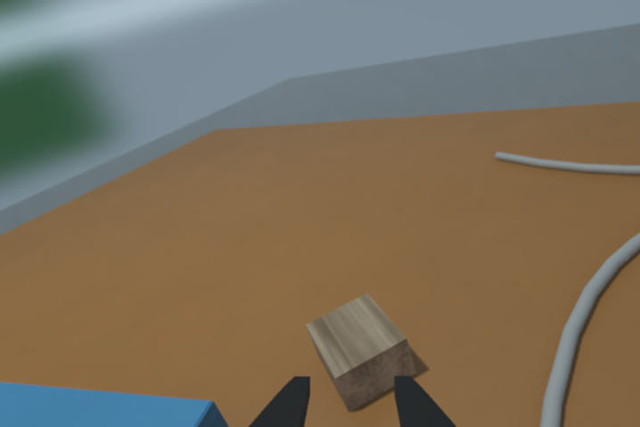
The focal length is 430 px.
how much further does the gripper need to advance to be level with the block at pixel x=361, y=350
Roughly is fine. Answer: 38 millimeters
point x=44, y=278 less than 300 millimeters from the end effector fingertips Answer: nope
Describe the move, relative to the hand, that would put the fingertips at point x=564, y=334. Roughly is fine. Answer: 97 millimeters right / 4 millimeters up / 37 millimeters forward
